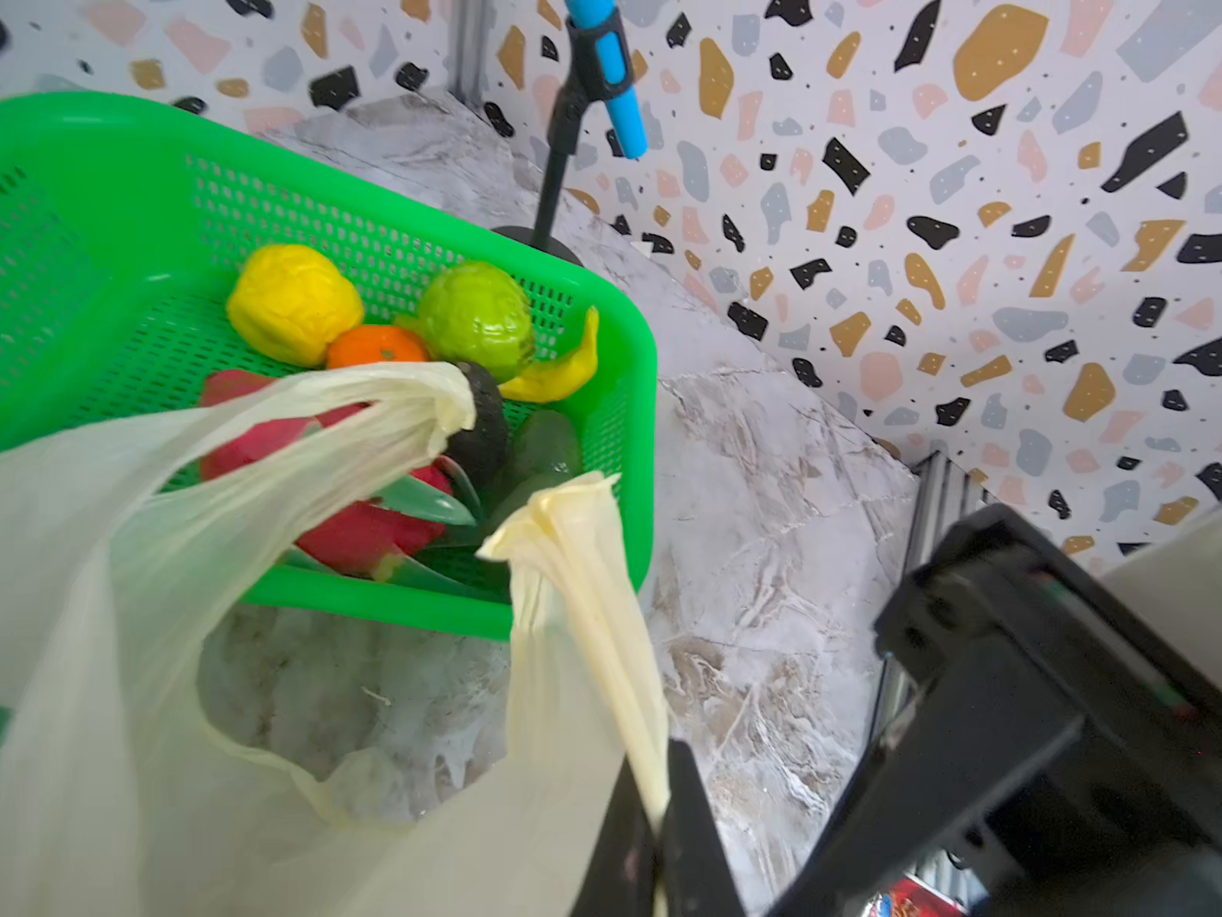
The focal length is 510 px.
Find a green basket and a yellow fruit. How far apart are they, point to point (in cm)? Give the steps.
Green basket: pixel (111, 205), depth ≈ 31.0 cm
Yellow fruit: pixel (295, 303), depth ≈ 31.9 cm
Offset in the image plane ≈ 11.6 cm
Depth offset = 31.9 - 31.0 = 0.9 cm
Total distance = sqrt(offset in the image plane^2 + depth offset^2) = sqrt(11.6^2 + 0.9^2) = 11.6 cm
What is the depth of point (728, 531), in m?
0.460
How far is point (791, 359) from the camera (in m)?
0.675
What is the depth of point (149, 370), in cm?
32.1
